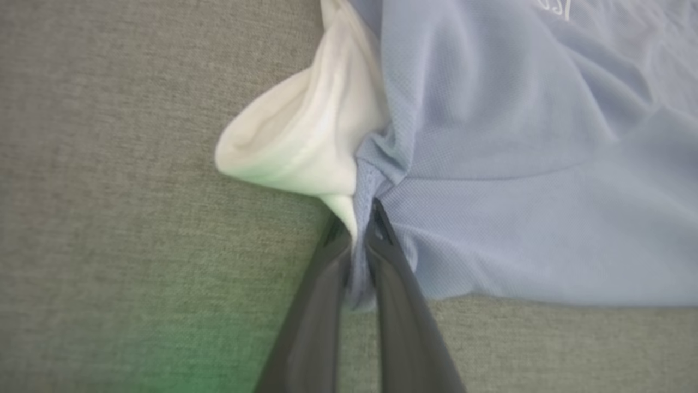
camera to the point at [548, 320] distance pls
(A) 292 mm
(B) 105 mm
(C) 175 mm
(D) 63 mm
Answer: B
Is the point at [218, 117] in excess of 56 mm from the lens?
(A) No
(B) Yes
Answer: B
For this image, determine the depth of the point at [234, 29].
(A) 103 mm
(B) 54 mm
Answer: A
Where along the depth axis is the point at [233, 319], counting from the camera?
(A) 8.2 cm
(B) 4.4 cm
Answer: A
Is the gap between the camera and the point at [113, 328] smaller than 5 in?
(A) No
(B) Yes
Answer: B
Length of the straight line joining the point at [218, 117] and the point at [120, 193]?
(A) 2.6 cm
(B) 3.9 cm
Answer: B
